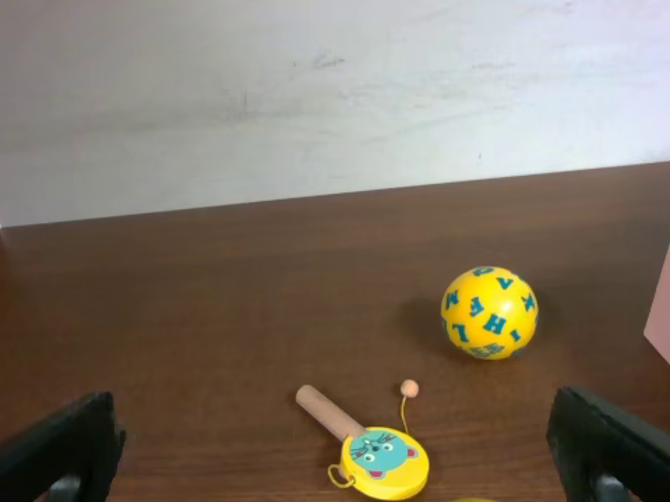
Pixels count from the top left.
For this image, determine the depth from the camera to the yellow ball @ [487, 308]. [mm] around 298 mm
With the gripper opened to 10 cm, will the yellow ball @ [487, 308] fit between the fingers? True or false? true
